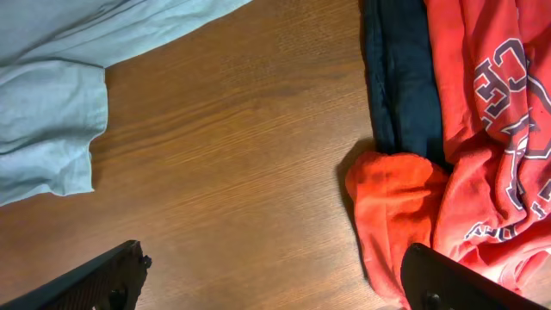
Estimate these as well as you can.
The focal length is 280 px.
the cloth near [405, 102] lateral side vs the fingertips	right
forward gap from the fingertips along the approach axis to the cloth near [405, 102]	8 inches
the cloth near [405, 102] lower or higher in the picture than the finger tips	higher
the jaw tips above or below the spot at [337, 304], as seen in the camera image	above
